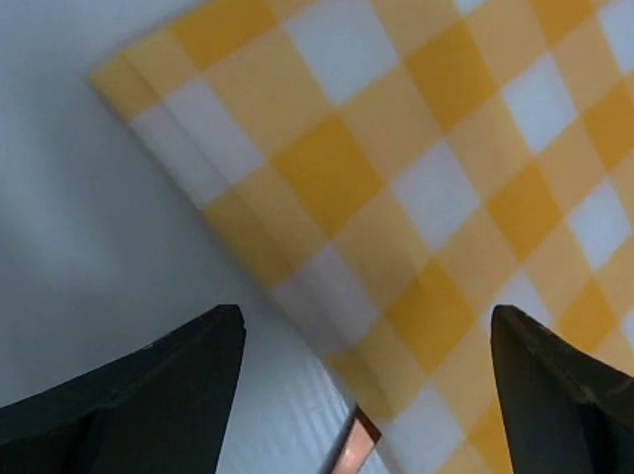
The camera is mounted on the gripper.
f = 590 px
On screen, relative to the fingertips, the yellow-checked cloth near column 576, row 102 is higher.
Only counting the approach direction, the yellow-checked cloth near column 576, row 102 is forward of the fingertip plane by 87 mm.
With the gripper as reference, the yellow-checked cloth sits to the right.
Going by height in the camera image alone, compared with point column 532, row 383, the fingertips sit higher.
